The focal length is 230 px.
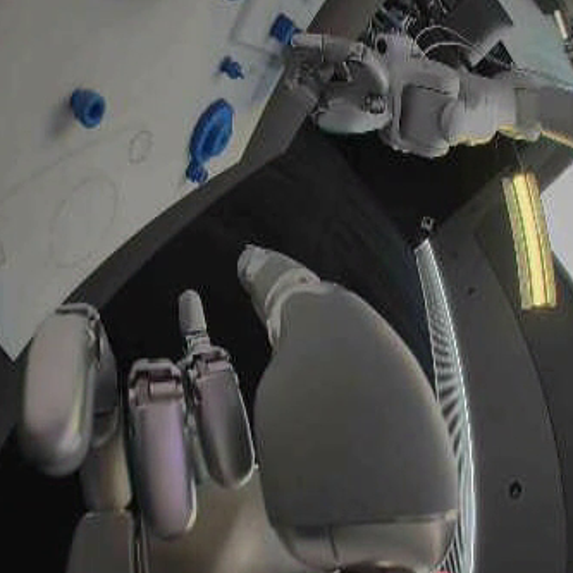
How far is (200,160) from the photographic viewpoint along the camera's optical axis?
9.09 inches

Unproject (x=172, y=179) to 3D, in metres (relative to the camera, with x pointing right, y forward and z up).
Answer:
(-0.119, 0.225, 0.097)

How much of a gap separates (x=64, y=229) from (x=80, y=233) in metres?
0.02

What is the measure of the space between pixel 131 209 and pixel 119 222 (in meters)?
0.01

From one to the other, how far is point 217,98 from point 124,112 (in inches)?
4.55

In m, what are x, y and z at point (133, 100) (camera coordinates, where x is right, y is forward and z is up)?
(-0.092, 0.113, 0.101)

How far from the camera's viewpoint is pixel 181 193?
0.26 m

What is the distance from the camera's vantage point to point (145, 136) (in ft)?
0.48

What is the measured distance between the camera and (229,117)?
22.6cm

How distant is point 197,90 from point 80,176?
0.371 feet

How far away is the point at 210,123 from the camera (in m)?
0.21

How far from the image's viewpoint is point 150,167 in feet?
0.57

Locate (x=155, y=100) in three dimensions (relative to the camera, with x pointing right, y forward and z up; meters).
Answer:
(-0.088, 0.133, 0.111)

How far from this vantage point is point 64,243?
0.12m

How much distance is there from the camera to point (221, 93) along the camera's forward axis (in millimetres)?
204

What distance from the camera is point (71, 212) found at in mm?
111
